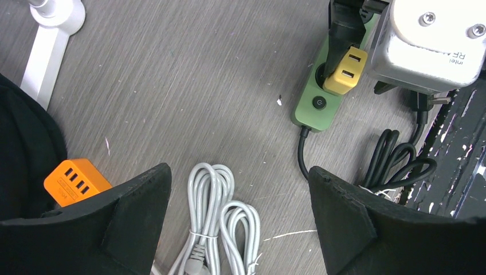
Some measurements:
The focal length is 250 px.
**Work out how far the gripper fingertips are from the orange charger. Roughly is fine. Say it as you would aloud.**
twenty-six centimetres

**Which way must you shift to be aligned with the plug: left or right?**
right

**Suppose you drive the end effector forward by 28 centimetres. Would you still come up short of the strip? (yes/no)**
no

